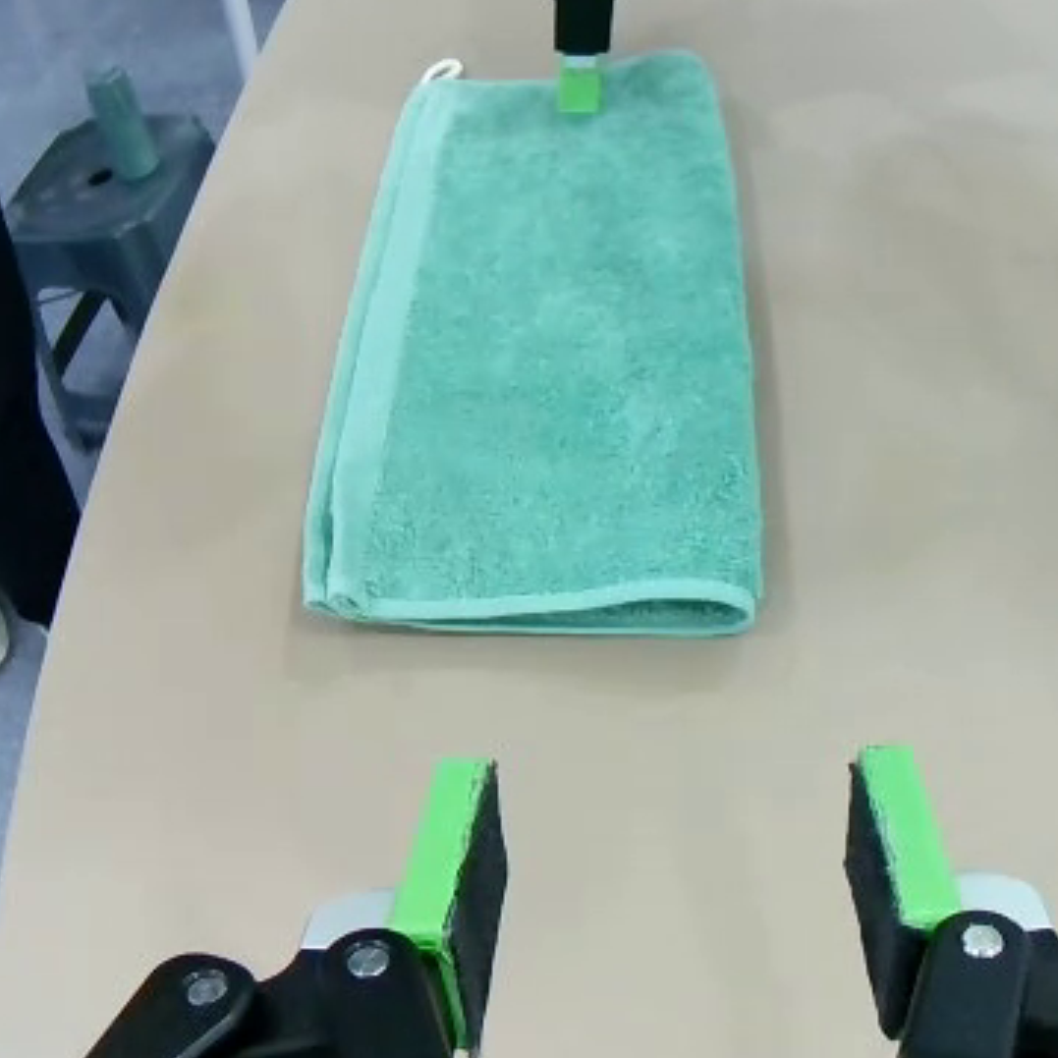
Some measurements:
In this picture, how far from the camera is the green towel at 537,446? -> Approx. 41.7 cm.
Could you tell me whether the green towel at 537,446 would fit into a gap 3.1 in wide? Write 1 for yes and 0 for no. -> 0
